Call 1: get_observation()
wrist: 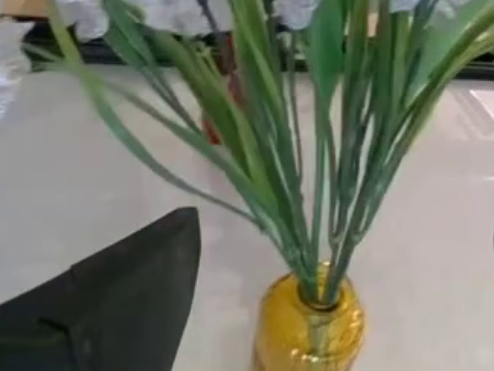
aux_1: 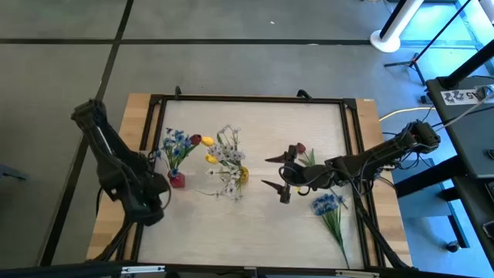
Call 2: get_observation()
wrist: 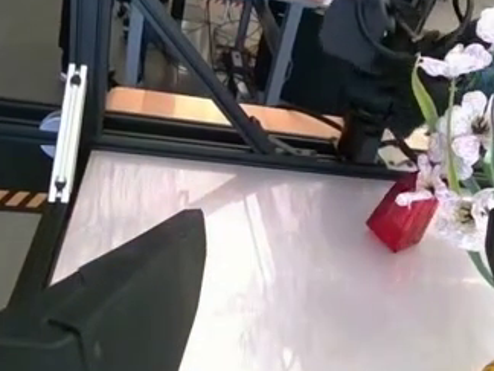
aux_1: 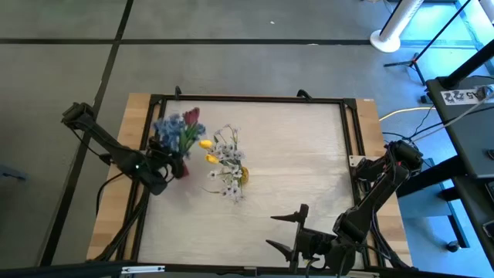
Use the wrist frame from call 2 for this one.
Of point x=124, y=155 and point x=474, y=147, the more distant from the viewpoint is point x=124, y=155.
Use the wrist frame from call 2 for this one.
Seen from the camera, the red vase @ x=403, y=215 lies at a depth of fifty-six centimetres.
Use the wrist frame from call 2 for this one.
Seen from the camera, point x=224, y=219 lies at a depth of fifty-six centimetres.
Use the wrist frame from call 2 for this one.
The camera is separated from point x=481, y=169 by twenty-six centimetres.
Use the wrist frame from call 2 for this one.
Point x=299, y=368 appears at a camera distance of forty-two centimetres.
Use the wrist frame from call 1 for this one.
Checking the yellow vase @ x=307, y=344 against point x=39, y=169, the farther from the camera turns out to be point x=39, y=169.
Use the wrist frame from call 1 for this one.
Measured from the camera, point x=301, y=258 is twenty-four centimetres away.
